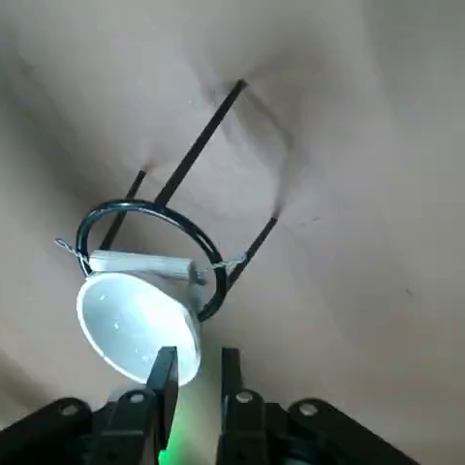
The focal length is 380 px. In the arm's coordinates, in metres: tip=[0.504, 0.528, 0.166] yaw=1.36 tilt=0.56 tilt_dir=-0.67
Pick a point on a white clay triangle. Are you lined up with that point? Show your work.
White clay triangle: at (143, 263)
Spot straight below the gripper: (225, 299)
Error right in the image ≈ -0.036 m
Error up in the image ≈ 0.024 m
Image right, in the arm's axes = (cos(yaw), sin(yaw)) = (cos(1.36), sin(1.36)) = (0.209, 0.978)
Image up, in the arm's axes = (-sin(yaw), cos(yaw)) = (-0.978, 0.209)
Move = error right × image right + error up × image up = -0.036 × (0.209, 0.978) + 0.024 × (-0.978, 0.209) = (-0.031, -0.030) m
Target = tip + move = (0.504, 0.528) + (-0.031, -0.030) = (0.473, 0.498) m
Distance to move = √((-0.031)² + (-0.030)²) = 0.043 m
Lined up (within 0.02 m)? 0.043 ≥ 0.02, so no
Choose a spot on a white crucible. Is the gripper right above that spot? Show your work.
White crucible: at (137, 332)
Spot straight below the gripper: (225, 299)
Error right in the image ≈ -0.039 m
Error up in the image ≈ -0.012 m
Image right, in the arm's axes = (cos(yaw), sin(yaw)) = (cos(1.36), sin(1.36)) = (0.209, 0.978)
Image up, in the arm's axes = (-sin(yaw), cos(yaw)) = (-0.978, 0.209)
Move = error right × image right + error up × image up = -0.039 × (0.209, 0.978) + (-0.012) × (-0.978, 0.209) = (0.004, -0.041) m
Target = tip + move = (0.504, 0.528) + (0.004, -0.041) = (0.508, 0.487) m
Distance to move = √(0.004² + (-0.041)²) = 0.041 m
Lined up (within 0.02 m)? 0.041 ≥ 0.02, so no
